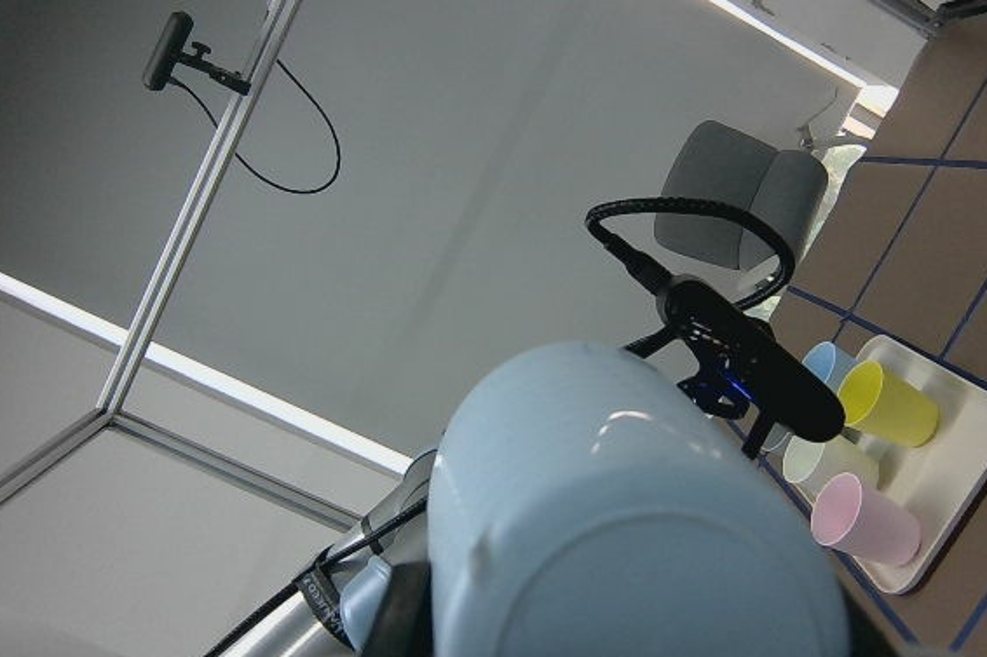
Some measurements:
Determine the physical width of the cup at [862, 523]. Use mm.
Answer:
Approx. 66mm.
